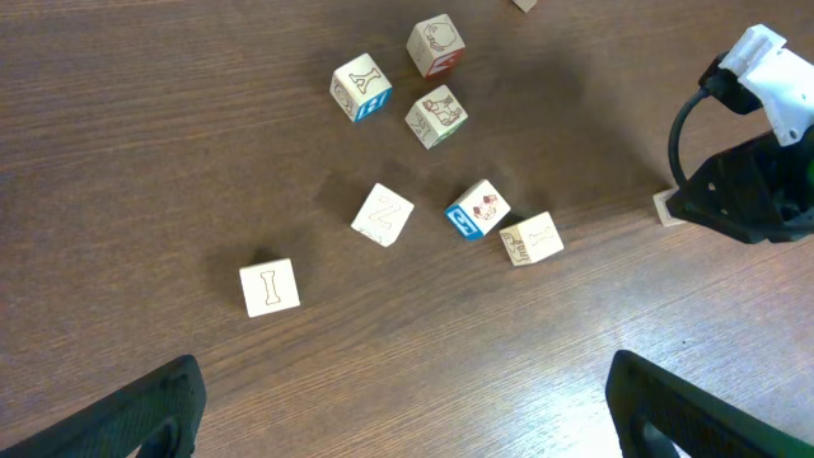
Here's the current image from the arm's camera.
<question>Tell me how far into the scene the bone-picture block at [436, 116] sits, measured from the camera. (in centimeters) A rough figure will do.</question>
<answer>I'd estimate 30 centimeters.</answer>
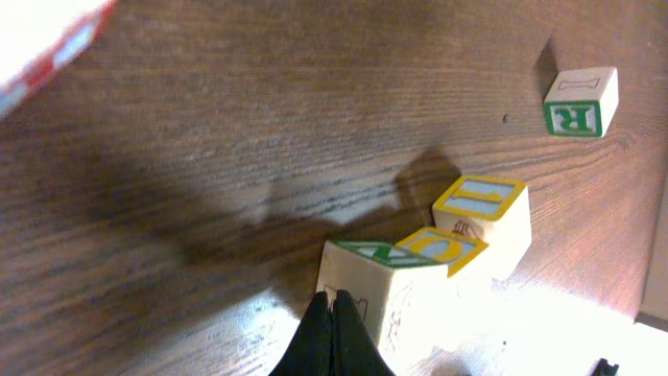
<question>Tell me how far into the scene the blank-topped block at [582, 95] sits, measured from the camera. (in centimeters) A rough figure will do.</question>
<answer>I'd estimate 20 centimeters.</answer>
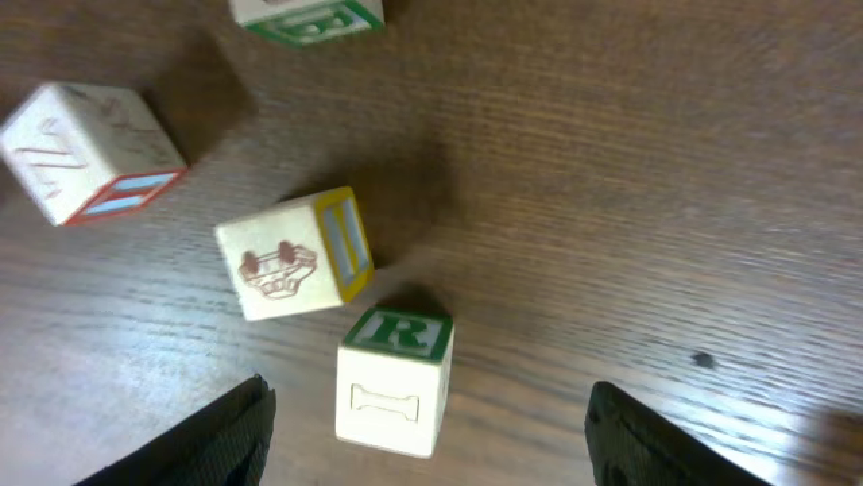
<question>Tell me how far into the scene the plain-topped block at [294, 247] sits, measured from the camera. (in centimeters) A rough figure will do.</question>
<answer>I'd estimate 12 centimeters.</answer>
